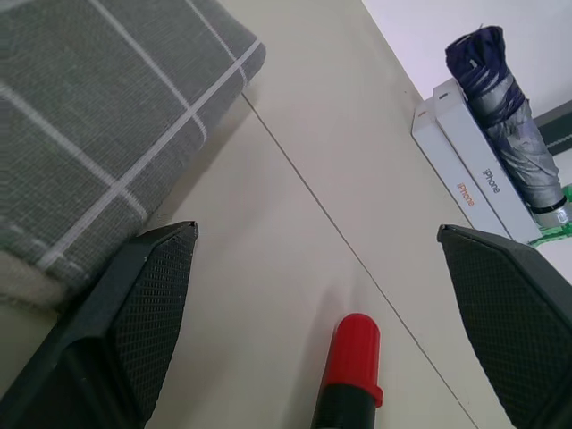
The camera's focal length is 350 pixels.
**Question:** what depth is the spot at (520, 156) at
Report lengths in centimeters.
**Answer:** approx. 37.0 cm

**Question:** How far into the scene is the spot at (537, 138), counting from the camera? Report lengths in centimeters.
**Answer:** approx. 36.5 cm

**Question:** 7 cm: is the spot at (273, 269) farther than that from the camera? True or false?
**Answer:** true

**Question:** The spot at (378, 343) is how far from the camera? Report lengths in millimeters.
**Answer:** approx. 136 mm

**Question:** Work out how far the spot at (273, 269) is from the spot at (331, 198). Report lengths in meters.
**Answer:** approx. 0.067 m

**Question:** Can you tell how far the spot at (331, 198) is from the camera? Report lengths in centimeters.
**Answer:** approx. 18.0 cm

